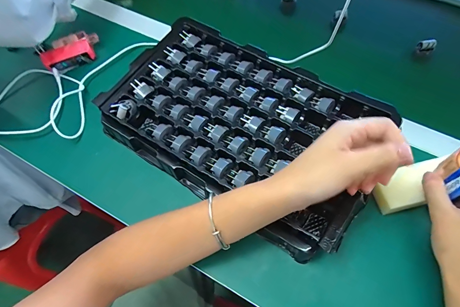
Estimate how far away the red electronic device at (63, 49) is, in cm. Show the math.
Endpoints: (40, 60), (99, 40)
Actual size ≈ 10.7 cm
Apparent size = √((99 − 40)² + (60 − 40)²) = 62 px
Focal length ≈ 280 px
Depth = focal length × actual size ÷ apparent size = 280 × 10.7 ÷ 62 = 48.3 cm
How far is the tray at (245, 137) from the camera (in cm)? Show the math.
Endpoints: (139, 56), (365, 205)
Actual size ≈ 37.1 cm
Apparent size = √((365 − 139)² + (205 − 56)²) = 271 px
Depth = focal length × actual size ÷ apparent size = 280 × 37.1 ÷ 271 = 38.3 cm
